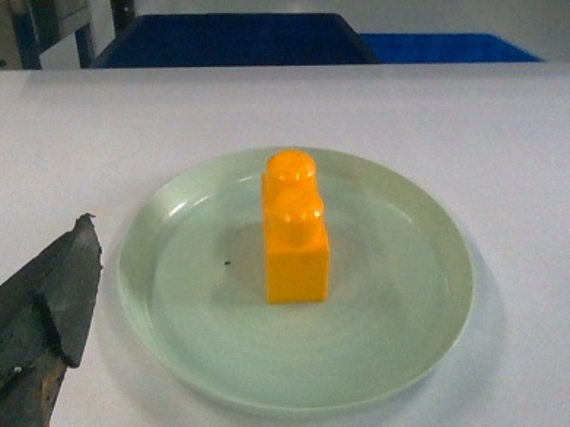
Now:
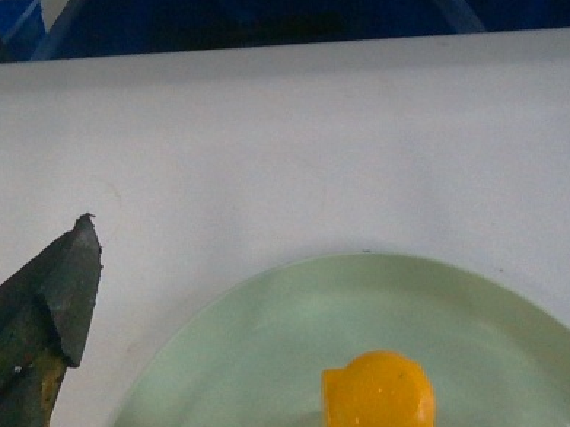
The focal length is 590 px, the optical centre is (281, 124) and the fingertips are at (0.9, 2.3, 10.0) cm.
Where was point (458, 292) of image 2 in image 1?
[351, 169]
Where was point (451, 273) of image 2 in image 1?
[347, 158]
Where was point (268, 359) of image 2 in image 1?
[236, 197]
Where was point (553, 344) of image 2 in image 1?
[406, 194]
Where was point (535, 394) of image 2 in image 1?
[393, 221]
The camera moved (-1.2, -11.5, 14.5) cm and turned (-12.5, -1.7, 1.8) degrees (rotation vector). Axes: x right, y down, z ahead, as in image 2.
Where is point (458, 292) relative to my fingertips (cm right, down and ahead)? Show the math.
In image 1: (351, 169)
Lens distortion: small
Without the rotation = (351, 169) rotated by (12.5, 1.7, -1.8) degrees = (369, 37)
Parallax in y = 37 - 292 = -255 px
Pixels from centre = 37 - 124 = -87 px
Depth = (focal length × move down - pixels from centre × move ahead) / parallax = (590 × (-11.5) - (-87) × 14.5) / (-255) = (-6785 - (-1261.5)) / (-255) = -5523.5 / (-255) = 21.7 cm
Right of the camera = (x - centre x) × depth / focal length = (458 - 281) × 21.7 / 590 = 6.5 cm
Down from the camera = (y - centre y) × depth / focal length = (292 - 124) × 21.7 / 590 = 6.2 cm
Offset = (right, down, depth) - fingertips = (6.5, 6.2, 21.7) - (0.9, 2.3, 10.0) = (5.6, 3.9, 11.7) cm
Is that point where the fingertips would close? no
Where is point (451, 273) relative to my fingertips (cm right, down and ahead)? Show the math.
In image 1: (347, 158)
Lens distortion: small
Without the rotation = (347, 158) rotated by (12.5, 1.7, -1.8) degrees = (365, 26)
Parallax in y = 26 - 273 = -247 px
Pixels from centre = 26 - 124 = -98 px
Depth = (focal length × move down - pixels from centre × move ahead) / parallax = (590 × (-11.5) - (-98) × 14.5) / (-247) = (-6785 - (-1421)) / (-247) = -5364 / (-247) = 21.7 cm
Right of the camera = (x - centre x) × depth / focal length = (451 - 281) × 21.7 / 590 = 6.3 cm
Down from the camera = (y - centre y) × depth / focal length = (273 - 124) × 21.7 / 590 = 5.5 cm
Offset = (right, down, depth) - fingertips = (6.3, 5.5, 21.7) - (0.9, 2.3, 10.0) = (5.4, 3.2, 11.7) cm
Is that point where the fingertips would close? no
